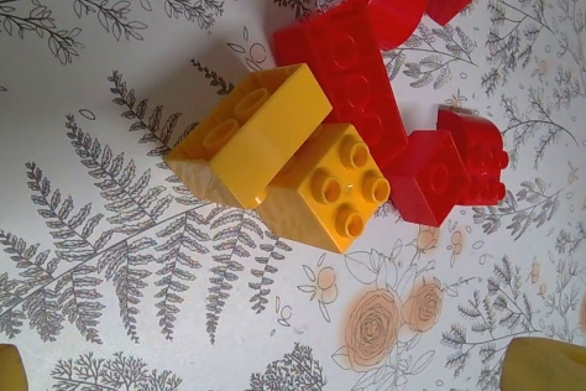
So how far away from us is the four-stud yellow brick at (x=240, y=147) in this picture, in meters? About 0.143 meters
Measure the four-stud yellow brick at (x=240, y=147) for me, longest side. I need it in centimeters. About 5.5 centimeters
